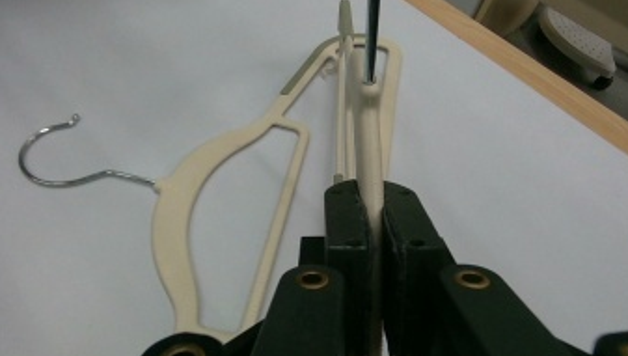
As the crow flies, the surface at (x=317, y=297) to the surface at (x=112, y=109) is 24.2 centimeters.
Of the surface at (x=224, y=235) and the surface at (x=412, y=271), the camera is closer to the surface at (x=412, y=271).
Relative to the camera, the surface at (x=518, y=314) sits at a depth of 5.9 centimeters.
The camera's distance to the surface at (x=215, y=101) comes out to 28.3 centimeters.
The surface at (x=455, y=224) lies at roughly 25.2 centimeters from the camera.
